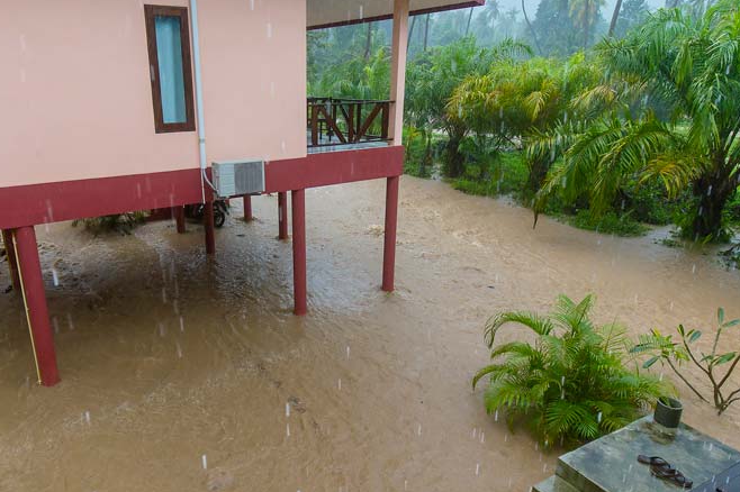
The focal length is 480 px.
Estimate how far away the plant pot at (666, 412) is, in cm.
446.5
